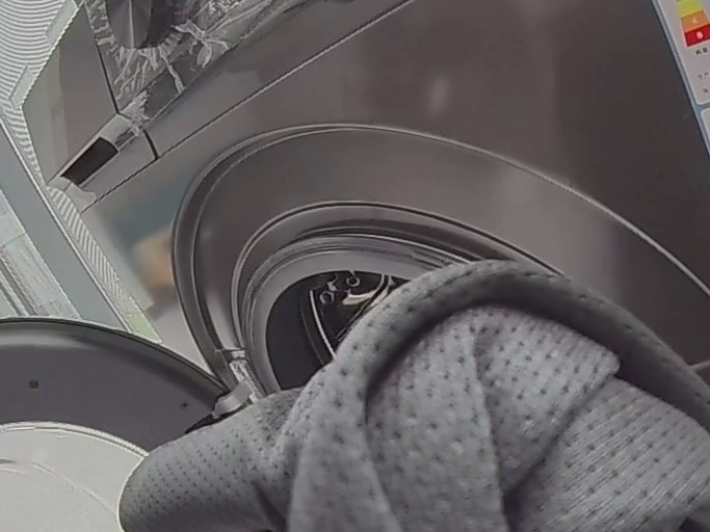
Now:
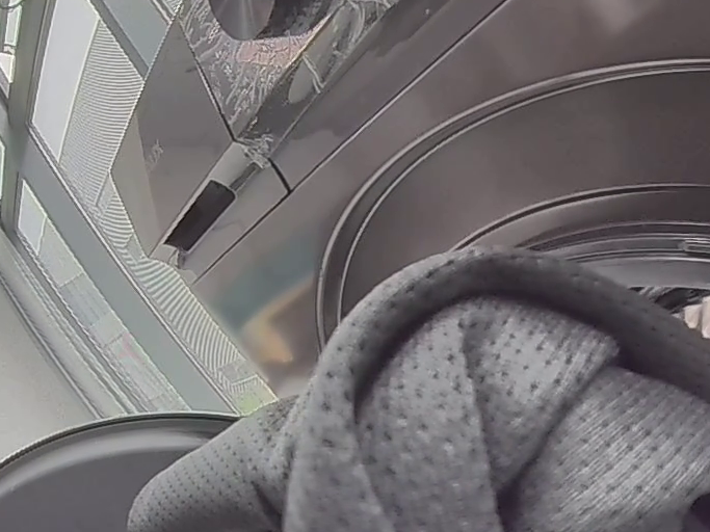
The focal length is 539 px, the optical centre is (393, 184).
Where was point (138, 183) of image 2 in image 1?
[46, 118]
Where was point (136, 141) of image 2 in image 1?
[48, 84]
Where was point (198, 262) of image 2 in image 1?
[88, 194]
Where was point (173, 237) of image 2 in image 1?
[68, 172]
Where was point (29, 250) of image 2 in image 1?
out of view
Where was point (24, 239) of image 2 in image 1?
out of view
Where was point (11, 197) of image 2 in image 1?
out of view
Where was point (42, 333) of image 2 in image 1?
out of view
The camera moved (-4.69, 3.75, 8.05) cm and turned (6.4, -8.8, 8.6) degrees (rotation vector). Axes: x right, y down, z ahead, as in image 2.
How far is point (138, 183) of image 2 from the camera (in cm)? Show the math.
In image 1: (46, 118)
Lens distortion: too large to triangulate
Depth by eye ≈ 37.5 cm
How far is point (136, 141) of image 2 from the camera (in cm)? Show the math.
In image 1: (48, 84)
Lens distortion: too large to triangulate
Depth by eye ≈ 35.7 cm
